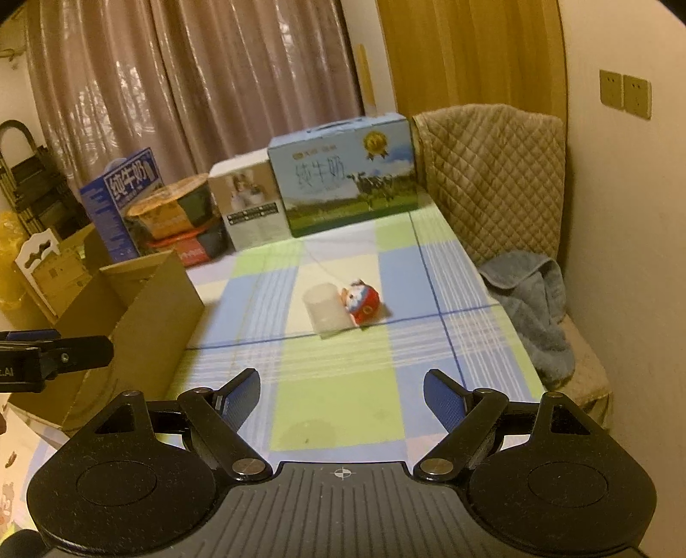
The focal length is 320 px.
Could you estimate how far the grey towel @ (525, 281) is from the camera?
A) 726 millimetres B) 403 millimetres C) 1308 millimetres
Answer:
A
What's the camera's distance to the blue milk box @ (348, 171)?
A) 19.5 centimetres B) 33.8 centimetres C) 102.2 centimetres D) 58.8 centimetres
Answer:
D
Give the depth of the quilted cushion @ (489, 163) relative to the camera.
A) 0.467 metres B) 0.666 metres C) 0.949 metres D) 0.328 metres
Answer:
B
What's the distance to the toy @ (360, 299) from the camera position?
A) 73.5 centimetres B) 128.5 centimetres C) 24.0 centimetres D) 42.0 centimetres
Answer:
D
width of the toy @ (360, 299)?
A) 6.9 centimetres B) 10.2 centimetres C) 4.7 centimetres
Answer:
C
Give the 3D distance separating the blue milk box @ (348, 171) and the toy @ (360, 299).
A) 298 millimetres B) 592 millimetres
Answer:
A
